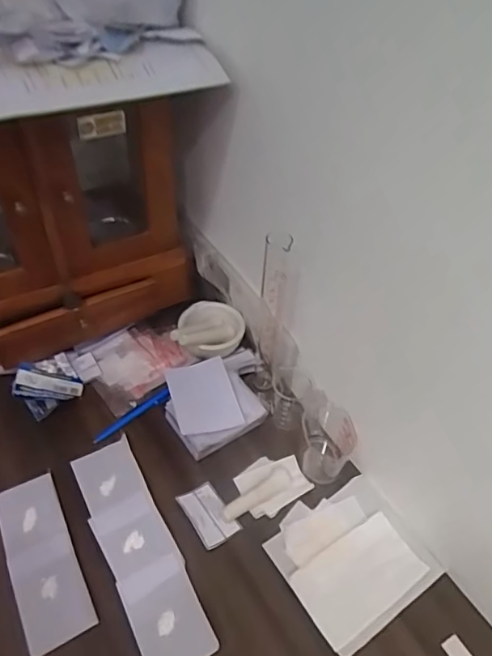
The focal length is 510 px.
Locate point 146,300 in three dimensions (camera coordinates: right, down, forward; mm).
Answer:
(-153, -43, 787)

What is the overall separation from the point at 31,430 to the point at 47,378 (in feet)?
0.33

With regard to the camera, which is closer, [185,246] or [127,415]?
[127,415]

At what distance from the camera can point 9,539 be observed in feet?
1.94

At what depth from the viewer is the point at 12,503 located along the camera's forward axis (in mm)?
620

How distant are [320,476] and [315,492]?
21 mm

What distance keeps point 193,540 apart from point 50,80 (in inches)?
20.54

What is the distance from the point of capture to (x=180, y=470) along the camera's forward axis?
655 mm

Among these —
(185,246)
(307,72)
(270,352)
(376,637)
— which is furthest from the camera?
(185,246)

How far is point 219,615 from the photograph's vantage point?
539 millimetres

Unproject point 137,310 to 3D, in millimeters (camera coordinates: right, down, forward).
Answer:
(-167, -27, 790)

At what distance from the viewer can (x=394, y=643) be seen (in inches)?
20.64

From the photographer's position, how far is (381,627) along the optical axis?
1.749 feet

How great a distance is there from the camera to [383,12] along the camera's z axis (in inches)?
20.52

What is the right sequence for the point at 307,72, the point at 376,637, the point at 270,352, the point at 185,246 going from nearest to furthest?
the point at 376,637 → the point at 307,72 → the point at 270,352 → the point at 185,246

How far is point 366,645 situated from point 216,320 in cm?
48.1

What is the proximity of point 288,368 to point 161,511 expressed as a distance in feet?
0.80

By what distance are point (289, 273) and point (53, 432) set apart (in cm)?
39.2

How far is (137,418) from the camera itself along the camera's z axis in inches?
27.96

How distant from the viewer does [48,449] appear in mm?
680

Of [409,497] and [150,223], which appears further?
[150,223]

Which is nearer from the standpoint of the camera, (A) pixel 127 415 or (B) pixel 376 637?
(B) pixel 376 637

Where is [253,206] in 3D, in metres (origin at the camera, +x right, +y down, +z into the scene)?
(0.011, -0.177, 0.752)
